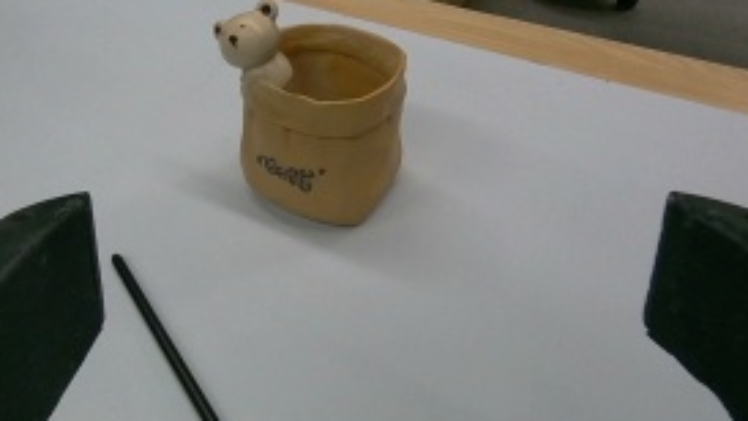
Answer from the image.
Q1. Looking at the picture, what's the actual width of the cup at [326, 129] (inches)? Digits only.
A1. 2.9

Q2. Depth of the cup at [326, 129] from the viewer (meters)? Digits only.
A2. 0.260

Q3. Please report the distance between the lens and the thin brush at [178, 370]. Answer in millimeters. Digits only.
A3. 241

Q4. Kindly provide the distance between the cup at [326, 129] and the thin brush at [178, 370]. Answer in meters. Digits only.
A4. 0.118

